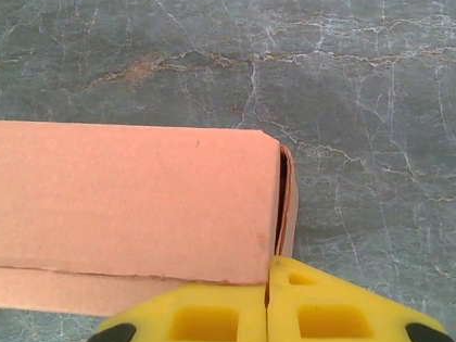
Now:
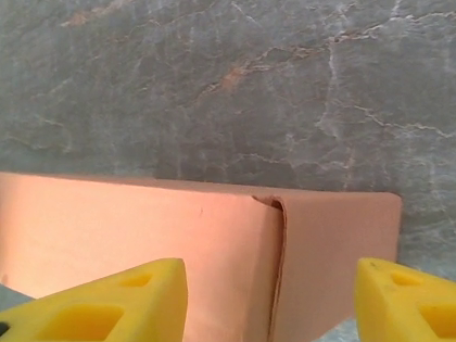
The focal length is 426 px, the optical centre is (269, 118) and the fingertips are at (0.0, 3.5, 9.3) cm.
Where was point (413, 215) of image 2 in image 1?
[315, 229]
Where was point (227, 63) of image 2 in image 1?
[135, 55]
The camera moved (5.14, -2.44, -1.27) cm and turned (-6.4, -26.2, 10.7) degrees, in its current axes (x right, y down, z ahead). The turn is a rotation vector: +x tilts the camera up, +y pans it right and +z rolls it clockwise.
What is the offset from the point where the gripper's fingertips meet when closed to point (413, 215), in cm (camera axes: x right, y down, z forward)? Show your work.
Same point in image 1: (315, 229)
Lens distortion: small
Corrected for the turn = (315, 229) rotated by (6.4, 26.2, -10.7) degrees = (554, 162)
Shift in x = 554 - 413 = 141 px
Pixels from centre = 554 - 269 = 285 px
Depth = (focal length * move right - pixels from centre * move ahead) / shift = (426 * 5.14 - 285 * (-1.27)) / 141 = (2189.64 - (-361.95)) / 141 = 2551.59 / 141 = 18.1 cm
Right of the camera = (x - centre x) * depth / focal length = (413 - 269) * 18.1 / 426 = 6.1 cm
Down from the camera = (y - centre y) * depth / focal length = (215 - 118) * 18.1 / 426 = 4.1 cm
From the fingertips = (right, down, depth) - fingertips = (6.1, 4.1, 18.1) - (0.0, 3.5, 9.3) = (6.1, 0.6, 8.8) cm
Is that point where the fingertips would close? no
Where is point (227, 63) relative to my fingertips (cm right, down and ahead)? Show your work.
Same point in image 1: (135, 55)
Lens distortion: small
Corrected for the turn = (135, 55) rotated by (6.4, 26.2, -10.7) degrees = (319, 16)
Shift in x = 319 - 227 = 92 px
Pixels from centre = 319 - 269 = 50 px
Depth = (focal length * move right - pixels from centre * move ahead) / shift = (426 * 5.14 - 50 * (-1.27)) / 92 = (2189.64 - (-63.5)) / 92 = 2253.14 / 92 = 24.5 cm
Right of the camera = (x - centre x) * depth / focal length = (227 - 269) * 24.5 / 426 = -2.4 cm
Down from the camera = (y - centre y) * depth / focal length = (63 - 118) * 24.5 / 426 = -3.2 cm
From the fingertips = (right, down, depth) - fingertips = (-2.4, -3.2, 24.5) - (0.0, 3.5, 9.3) = (-2.4, -6.7, 15.2) cm
Is that point where the fingertips would close? no
